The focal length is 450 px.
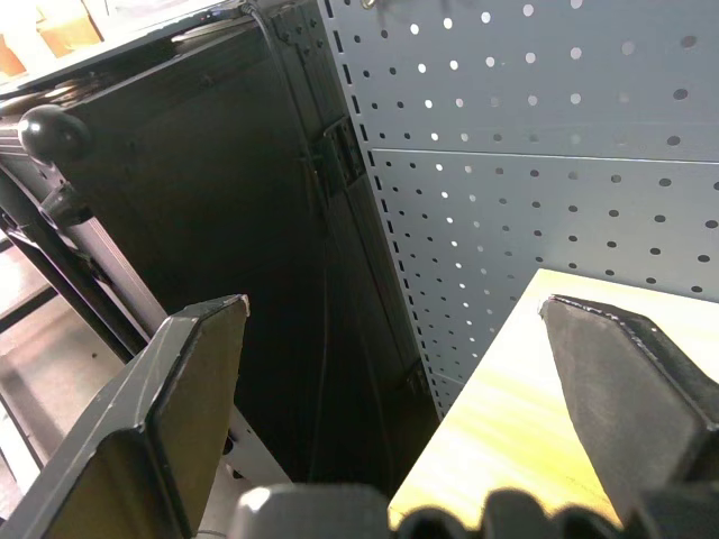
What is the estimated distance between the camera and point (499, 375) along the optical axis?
0.950 feet

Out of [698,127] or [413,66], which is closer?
[698,127]

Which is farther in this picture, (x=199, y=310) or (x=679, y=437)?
(x=199, y=310)

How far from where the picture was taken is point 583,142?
0.929 feet

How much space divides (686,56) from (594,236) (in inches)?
5.02

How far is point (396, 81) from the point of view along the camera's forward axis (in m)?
0.35

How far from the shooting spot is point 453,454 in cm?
25.5

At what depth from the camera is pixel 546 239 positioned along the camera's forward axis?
0.35 m

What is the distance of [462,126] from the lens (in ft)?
1.11

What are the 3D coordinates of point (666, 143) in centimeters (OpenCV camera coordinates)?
(17.7, -7.5, 25.1)

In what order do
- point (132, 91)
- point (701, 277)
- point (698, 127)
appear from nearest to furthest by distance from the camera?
point (698, 127) < point (701, 277) < point (132, 91)

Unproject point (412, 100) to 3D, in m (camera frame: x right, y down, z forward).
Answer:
(0.042, -0.139, 0.354)

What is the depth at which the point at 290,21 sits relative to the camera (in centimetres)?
42.7

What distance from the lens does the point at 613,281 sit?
327mm

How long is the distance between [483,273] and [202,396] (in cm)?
38.4

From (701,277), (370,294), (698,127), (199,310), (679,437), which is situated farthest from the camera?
(370,294)

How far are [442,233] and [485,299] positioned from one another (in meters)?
0.09

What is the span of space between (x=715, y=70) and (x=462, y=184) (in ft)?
0.61

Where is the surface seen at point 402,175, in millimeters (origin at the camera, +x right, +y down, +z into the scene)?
(41, -93, 421)

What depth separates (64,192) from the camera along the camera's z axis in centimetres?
32.1

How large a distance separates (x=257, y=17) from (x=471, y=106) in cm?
22.1

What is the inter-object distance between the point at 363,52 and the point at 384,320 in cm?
40.3

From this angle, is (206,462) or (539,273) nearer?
(206,462)
